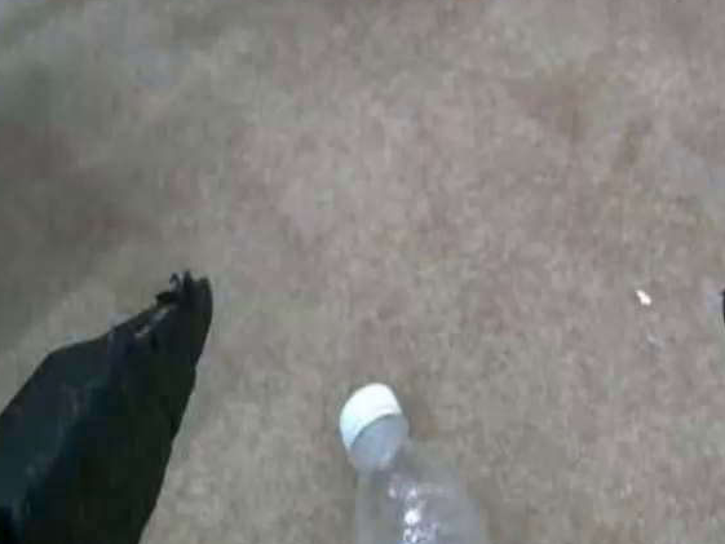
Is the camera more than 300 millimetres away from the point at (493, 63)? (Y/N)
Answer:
Y
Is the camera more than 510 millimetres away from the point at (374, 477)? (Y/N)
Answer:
N
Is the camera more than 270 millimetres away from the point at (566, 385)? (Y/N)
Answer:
Y
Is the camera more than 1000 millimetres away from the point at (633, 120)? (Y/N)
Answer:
N
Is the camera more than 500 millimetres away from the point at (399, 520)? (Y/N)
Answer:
N
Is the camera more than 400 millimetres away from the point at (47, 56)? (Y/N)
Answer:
Y
